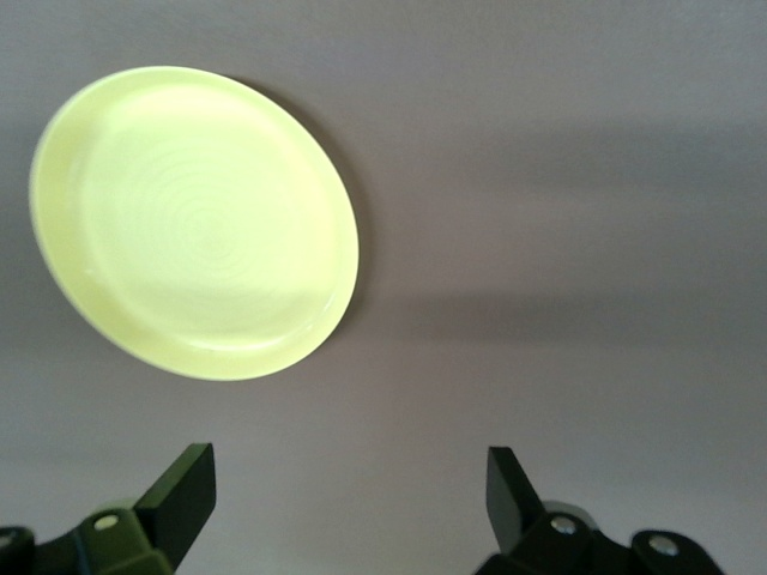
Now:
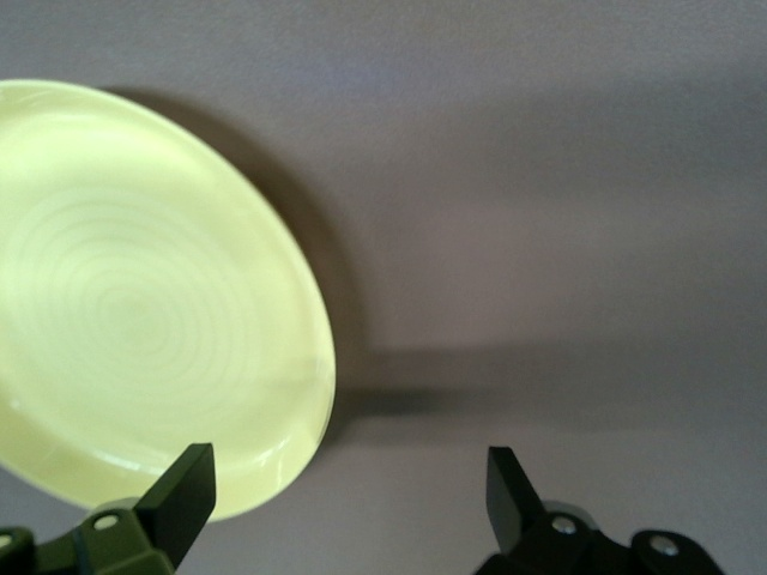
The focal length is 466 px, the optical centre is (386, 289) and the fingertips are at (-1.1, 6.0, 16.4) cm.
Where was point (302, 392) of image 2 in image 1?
[324, 298]
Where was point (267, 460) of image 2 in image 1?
[288, 343]
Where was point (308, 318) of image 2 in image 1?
[341, 247]
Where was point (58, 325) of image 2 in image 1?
[151, 231]
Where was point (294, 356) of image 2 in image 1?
[325, 271]
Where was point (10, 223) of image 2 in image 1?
[131, 156]
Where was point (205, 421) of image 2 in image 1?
[248, 310]
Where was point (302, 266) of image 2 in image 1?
[346, 211]
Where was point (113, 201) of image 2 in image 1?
[213, 149]
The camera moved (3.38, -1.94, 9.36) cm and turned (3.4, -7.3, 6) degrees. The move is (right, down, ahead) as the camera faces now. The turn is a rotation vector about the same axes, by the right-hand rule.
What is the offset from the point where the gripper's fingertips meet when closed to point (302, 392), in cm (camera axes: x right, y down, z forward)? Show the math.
Same point in image 1: (324, 298)
Lens distortion: small
With the camera's turn undone = (324, 298) rotated by (-3.4, 7.3, -6) degrees = (386, 329)
Parallax in x = 386 - 302 = 84 px
Pixels from centre = 386 - 386 = 0 px
Depth = (focal length * move right - pixels from centre * move ahead) / parallax = (466 * 3.38 - 0 * 9.36) / 84 = (1575.08 - 0) / 84 = 1575.08 / 84 = 18.8 cm
Right of the camera = (x - centre x) * depth / focal length = (302 - 386) * 18.8 / 466 = -3.4 cm
Down from the camera = (y - centre y) * depth / focal length = (392 - 289) * 18.8 / 466 = 4.2 cm
From the fingertips = (right, down, depth) - fingertips = (-3.4, 4.2, 18.8) - (-1.1, 6.0, 16.4) = (-2.3, -1.8, 2.4) cm
Between the fingers? no
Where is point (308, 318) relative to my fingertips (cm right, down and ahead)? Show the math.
Same point in image 1: (341, 247)
Lens distortion: small
With the camera's turn undone = (341, 247) rotated by (-3.4, 7.3, -6) degrees = (398, 277)
Parallax in x = 398 - 308 = 90 px
Pixels from centre = 398 - 386 = 12 px
Depth = (focal length * move right - pixels from centre * move ahead) / parallax = (466 * 3.38 - 12 * 9.36) / 90 = (1575.08 - 112.32) / 90 = 1462.76 / 90 = 16.3 cm
Right of the camera = (x - centre x) * depth / focal length = (308 - 386) * 16.3 / 466 = -2.7 cm
Down from the camera = (y - centre y) * depth / focal length = (318 - 289) * 16.3 / 466 = 1.0 cm
From the fingertips = (right, down, depth) - fingertips = (-2.7, 1.0, 16.3) - (-1.1, 6.0, 16.4) = (-1.6, -5.0, -0.1) cm
Between the fingers? no
